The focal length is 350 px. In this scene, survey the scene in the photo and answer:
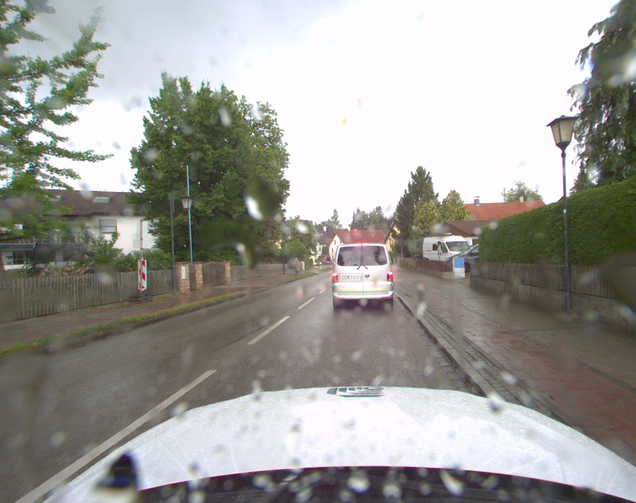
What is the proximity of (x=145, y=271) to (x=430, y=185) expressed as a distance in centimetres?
2881

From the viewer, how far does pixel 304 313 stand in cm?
980

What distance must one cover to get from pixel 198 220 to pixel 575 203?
20.1 meters

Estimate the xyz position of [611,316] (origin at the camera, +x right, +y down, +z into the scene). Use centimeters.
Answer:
(527, 114, 569)

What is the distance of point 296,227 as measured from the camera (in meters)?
61.2

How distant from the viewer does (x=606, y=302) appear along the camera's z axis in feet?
19.1

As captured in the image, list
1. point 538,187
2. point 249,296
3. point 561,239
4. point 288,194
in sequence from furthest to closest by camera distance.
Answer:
point 538,187 > point 288,194 > point 249,296 > point 561,239

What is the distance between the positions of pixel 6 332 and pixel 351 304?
25.3 ft

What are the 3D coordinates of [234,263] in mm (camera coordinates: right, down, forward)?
(-5535, 812, 24128)

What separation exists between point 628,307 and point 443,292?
7.15 meters

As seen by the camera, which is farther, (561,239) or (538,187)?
(538,187)

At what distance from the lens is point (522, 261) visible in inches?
365

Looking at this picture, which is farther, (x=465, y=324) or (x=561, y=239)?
(x=561, y=239)

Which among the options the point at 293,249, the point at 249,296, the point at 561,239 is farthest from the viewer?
the point at 293,249

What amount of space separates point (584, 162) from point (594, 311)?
14.5ft

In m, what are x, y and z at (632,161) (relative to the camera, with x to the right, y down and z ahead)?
(7.17, -2.03, 7.21)

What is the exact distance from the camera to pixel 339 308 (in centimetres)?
1003

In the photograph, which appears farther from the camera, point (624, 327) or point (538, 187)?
point (538, 187)

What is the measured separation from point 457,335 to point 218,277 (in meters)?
17.2

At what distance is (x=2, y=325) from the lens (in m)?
8.55

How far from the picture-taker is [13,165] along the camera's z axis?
8814 mm

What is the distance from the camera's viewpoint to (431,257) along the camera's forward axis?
27163mm

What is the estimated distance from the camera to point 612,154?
7.76 meters
